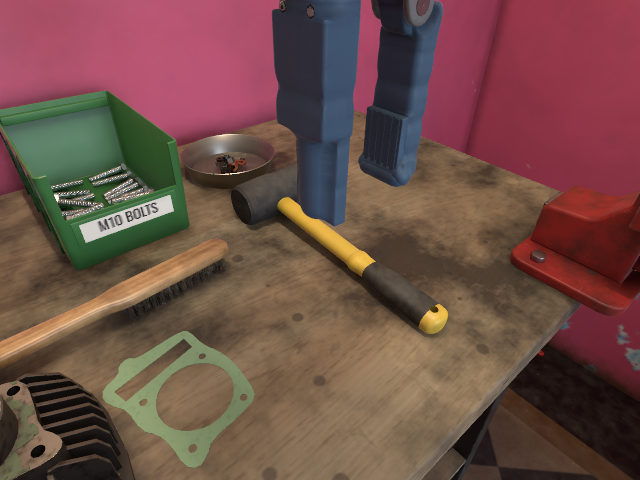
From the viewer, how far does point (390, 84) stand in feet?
0.776

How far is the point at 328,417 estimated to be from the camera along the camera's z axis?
13.66 inches

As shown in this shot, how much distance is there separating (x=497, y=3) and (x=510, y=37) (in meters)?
0.103

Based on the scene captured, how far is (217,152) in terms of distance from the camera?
73.6 centimetres

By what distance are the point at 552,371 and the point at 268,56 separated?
1.388m

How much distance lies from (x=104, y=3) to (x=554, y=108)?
118.2cm

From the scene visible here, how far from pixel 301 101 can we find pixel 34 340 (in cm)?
32.6

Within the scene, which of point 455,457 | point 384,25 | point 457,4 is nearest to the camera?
point 384,25

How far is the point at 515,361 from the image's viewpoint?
0.396 metres

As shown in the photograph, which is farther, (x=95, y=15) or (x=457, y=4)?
(x=457, y=4)

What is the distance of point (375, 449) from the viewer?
1.071 ft

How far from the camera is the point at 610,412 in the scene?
133.7 cm

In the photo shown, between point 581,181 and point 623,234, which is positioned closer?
point 623,234

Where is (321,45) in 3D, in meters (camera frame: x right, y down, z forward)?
(0.001, -0.079, 0.168)

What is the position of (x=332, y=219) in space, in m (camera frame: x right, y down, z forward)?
(0.007, -0.011, 0.228)

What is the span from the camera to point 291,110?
19.9 centimetres

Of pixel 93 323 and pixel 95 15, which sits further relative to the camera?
pixel 95 15

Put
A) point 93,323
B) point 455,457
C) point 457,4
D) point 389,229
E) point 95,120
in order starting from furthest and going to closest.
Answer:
point 457,4
point 455,457
point 95,120
point 389,229
point 93,323

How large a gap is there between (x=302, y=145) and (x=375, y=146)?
6.5 cm

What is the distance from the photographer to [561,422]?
1.306 metres

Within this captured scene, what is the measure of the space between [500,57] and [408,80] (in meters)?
1.270

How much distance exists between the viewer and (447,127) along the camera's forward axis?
1353 mm

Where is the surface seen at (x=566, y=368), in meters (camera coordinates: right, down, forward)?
(0.870, 0.453, 1.468)
